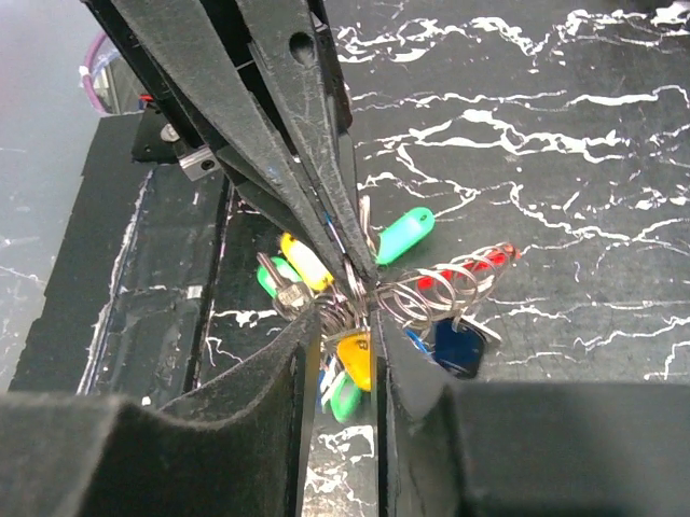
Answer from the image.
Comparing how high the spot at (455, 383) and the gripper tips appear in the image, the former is lower.
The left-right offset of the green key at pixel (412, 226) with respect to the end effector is 3.8 cm right.
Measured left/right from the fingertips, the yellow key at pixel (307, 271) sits 2.7 cm left.
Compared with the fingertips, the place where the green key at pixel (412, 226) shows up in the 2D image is higher.
